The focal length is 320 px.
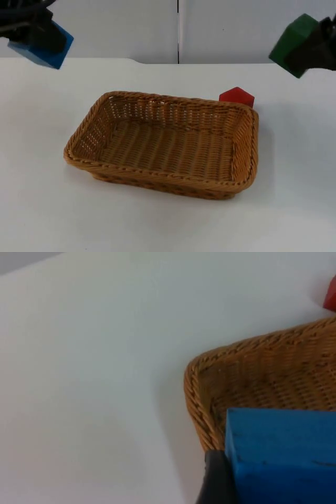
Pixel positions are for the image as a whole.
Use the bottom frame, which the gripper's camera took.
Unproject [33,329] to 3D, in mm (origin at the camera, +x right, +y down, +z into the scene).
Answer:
(-165, -66, 391)

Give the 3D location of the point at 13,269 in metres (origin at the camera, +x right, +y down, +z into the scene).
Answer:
(-0.204, -0.148, 0.422)

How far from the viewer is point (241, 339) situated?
0.40 meters

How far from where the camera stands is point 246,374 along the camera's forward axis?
35.2 centimetres

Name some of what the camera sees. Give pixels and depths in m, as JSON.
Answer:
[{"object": "wicker basket", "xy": [246, 378], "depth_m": 0.357}]

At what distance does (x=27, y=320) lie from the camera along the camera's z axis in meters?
0.40

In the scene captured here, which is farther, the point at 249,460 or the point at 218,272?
the point at 218,272

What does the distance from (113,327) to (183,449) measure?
6.72 inches

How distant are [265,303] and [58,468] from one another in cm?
31.6

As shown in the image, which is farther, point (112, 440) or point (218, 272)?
point (218, 272)

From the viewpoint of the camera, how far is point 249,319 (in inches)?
16.06

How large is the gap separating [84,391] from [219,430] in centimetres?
15.6

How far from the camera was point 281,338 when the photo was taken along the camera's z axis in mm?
325

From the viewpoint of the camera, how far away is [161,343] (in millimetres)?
390

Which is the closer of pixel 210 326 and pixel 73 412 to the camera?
pixel 73 412

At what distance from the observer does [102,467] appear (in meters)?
0.33

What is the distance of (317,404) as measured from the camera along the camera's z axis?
35.8 centimetres

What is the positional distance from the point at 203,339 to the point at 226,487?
318 mm
